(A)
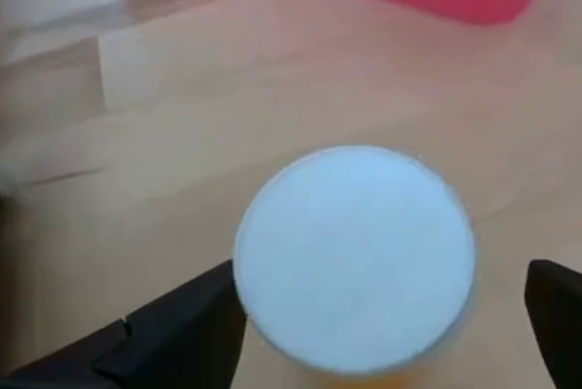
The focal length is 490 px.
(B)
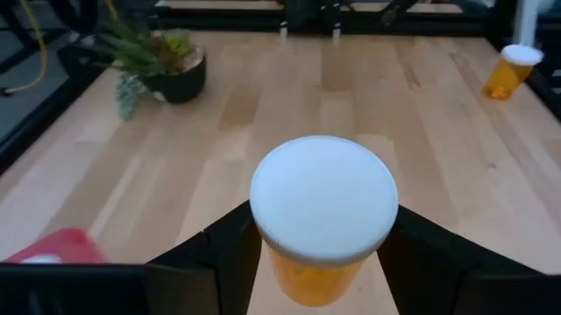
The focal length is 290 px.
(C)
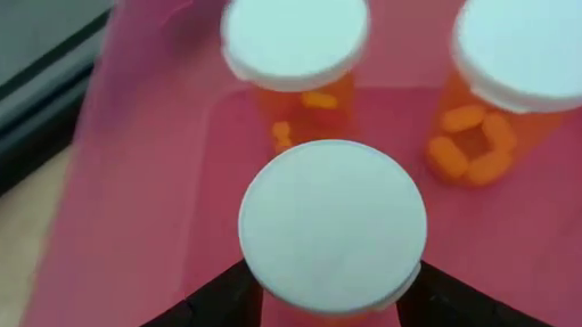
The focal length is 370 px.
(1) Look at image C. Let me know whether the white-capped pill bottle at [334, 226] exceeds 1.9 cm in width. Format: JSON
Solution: {"answer": true}
